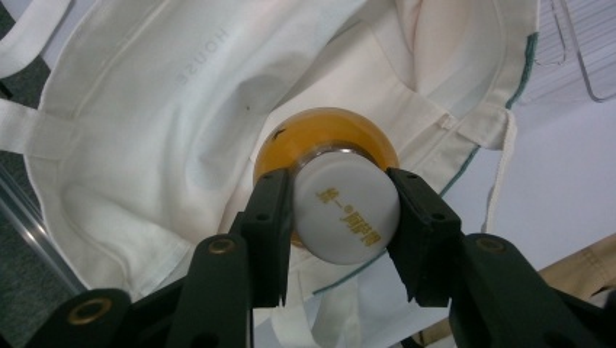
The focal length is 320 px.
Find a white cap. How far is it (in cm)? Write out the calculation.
Location: (345, 195)
Endpoints: (346, 152), (346, 263)
Apparent size = 263 - 152 = 111 px
Physical size ~ 3.2 cm
Distance = focal length * physical size / apparent size = 320 * 3.2 / 111 = 9.2 cm
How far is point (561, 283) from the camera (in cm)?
37.7
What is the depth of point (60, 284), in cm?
108.9
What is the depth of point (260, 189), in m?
0.091
